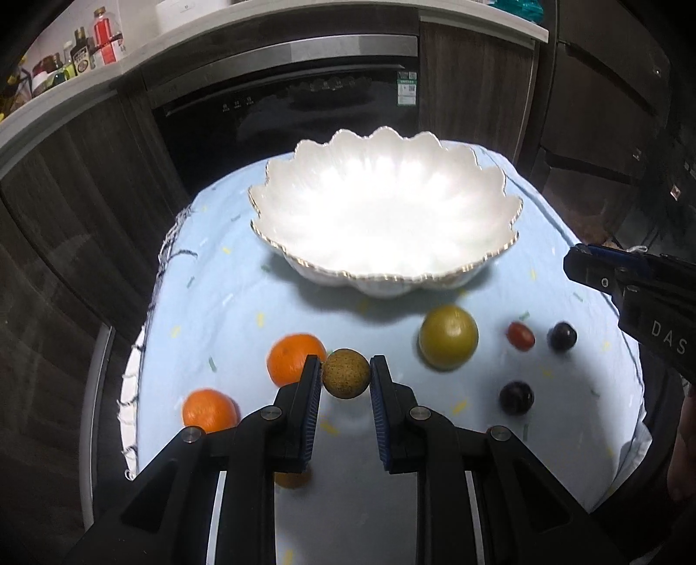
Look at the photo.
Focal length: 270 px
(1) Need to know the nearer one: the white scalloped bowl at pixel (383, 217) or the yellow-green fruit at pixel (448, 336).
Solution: The yellow-green fruit.
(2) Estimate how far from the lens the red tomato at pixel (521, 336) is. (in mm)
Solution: It's roughly 194 mm from the lens.
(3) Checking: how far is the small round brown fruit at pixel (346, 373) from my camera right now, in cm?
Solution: The small round brown fruit at pixel (346, 373) sits about 10.4 cm away.
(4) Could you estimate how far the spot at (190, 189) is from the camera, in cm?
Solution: The depth is 55.2 cm.
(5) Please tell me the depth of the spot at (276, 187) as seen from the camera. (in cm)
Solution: Somewhere near 27.9 cm.
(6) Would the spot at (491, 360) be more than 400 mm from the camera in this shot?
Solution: no
